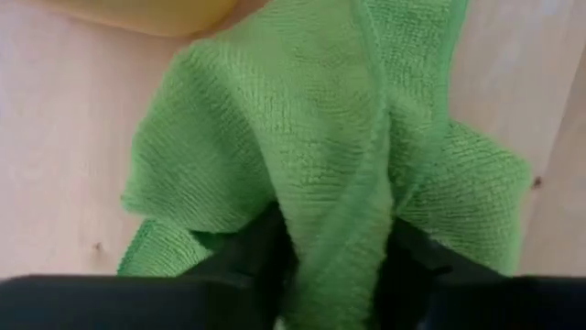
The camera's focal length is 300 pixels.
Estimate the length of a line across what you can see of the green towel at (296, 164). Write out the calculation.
True size ≈ 12.1 cm
Edge pixels: (132, 164), (526, 164)
Apparent size = 526 − 132 = 394 px
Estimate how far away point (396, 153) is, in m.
0.089
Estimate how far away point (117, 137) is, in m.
0.138
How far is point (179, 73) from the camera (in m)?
0.088
